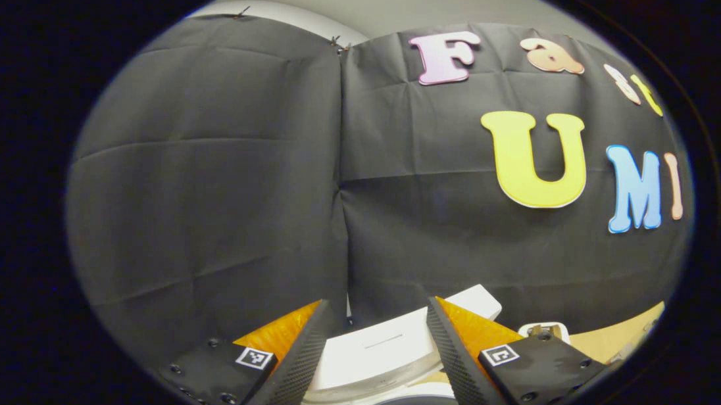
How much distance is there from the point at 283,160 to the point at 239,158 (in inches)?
6.11

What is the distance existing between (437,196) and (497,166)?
0.711 feet

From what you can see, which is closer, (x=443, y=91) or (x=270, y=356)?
(x=270, y=356)

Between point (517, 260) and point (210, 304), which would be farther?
point (517, 260)

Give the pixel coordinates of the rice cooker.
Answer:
(381,350)

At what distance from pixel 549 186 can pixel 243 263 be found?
92.6 centimetres

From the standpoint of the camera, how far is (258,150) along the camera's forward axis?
58.3 centimetres

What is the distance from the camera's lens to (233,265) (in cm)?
50.4

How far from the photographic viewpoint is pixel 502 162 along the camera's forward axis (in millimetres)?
494

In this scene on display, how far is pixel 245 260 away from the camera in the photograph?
0.54 meters

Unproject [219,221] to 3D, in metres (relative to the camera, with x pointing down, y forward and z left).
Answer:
(0.055, 0.488, 0.395)

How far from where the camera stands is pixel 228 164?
0.51 m

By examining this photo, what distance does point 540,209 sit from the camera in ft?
1.44

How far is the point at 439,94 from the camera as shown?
1.972 ft

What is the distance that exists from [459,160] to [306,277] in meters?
0.68

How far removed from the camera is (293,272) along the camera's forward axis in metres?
0.65

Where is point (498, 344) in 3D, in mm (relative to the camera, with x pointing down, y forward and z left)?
(78, 62, -66)

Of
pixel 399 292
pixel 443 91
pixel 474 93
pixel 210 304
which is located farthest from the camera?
pixel 399 292
